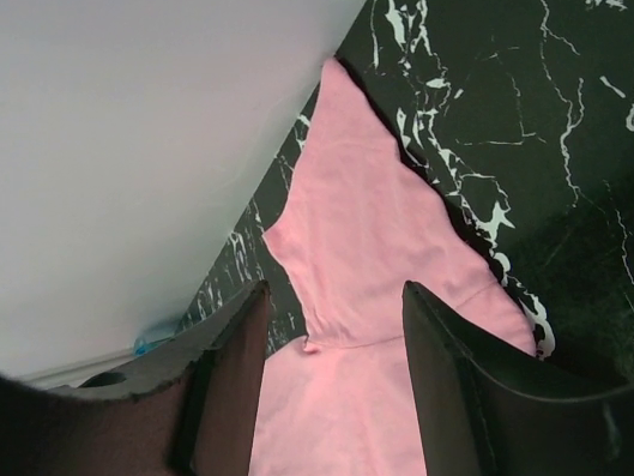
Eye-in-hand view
Query: Is the target, the pink cloth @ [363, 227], left or right of where the fingers are?
Result: Right, as far as I can tell.
Query: How far in the gripper's pointing direction does the pink cloth lie beyond the fingertips (mm)?
Result: 118 millimeters along the approach axis.
